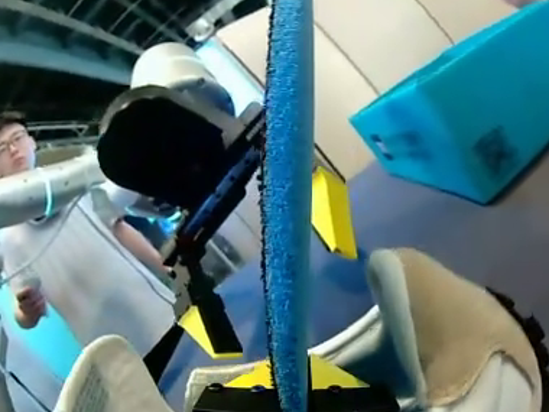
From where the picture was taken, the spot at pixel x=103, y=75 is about 4.8m away.
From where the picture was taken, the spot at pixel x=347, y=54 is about 1.9m away.
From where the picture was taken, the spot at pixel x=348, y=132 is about 1.9m away.
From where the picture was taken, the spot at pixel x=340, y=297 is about 0.3m away.
